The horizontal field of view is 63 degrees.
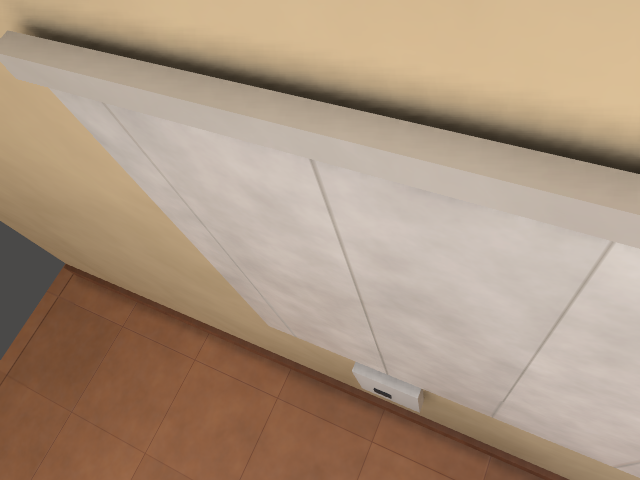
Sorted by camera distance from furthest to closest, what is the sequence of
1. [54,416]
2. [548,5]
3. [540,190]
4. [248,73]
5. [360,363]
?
1. [54,416]
2. [360,363]
3. [248,73]
4. [540,190]
5. [548,5]

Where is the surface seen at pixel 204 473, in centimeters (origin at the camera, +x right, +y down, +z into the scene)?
(-46.0, 92.9, 206.8)

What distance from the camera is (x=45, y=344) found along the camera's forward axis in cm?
247.1

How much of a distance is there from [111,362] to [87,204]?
4.577 feet

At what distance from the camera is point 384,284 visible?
0.708 m

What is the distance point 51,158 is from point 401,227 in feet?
2.478

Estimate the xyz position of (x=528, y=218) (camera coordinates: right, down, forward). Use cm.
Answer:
(16.8, -1.7, 41.8)

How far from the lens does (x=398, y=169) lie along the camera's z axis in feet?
1.305

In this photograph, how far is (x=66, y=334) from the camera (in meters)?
2.474

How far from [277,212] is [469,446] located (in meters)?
1.619

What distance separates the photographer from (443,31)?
32.9 cm

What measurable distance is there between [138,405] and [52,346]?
567mm

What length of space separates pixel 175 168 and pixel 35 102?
0.889 feet

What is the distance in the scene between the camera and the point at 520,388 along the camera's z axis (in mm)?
879

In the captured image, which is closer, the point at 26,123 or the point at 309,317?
the point at 26,123

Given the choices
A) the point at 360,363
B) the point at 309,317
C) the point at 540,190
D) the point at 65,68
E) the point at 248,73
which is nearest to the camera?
the point at 540,190

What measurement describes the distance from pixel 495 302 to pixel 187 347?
194.3 cm

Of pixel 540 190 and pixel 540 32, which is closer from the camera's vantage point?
pixel 540 32

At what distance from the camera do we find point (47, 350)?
245.5cm

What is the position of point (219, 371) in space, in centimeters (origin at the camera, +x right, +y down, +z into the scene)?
(-43.4, 56.8, 224.5)

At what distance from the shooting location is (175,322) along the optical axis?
7.846 feet

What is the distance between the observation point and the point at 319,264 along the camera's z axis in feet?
2.469

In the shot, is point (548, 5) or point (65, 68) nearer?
point (548, 5)
